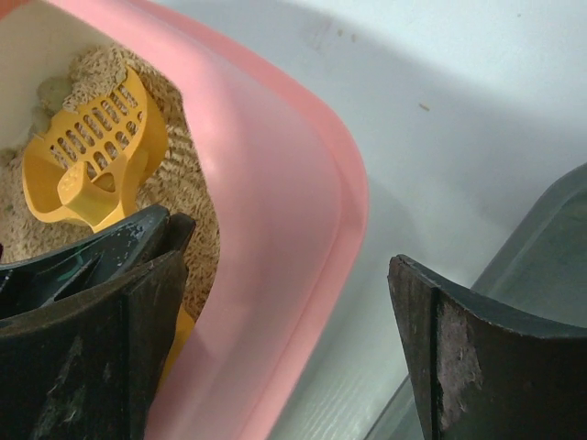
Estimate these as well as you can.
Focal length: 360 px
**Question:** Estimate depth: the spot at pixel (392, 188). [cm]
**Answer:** 24.4cm.

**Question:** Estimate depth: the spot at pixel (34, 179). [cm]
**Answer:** 23.8cm.

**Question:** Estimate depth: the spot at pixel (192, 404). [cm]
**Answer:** 12.2cm.

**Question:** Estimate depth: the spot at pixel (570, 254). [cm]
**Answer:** 21.6cm.

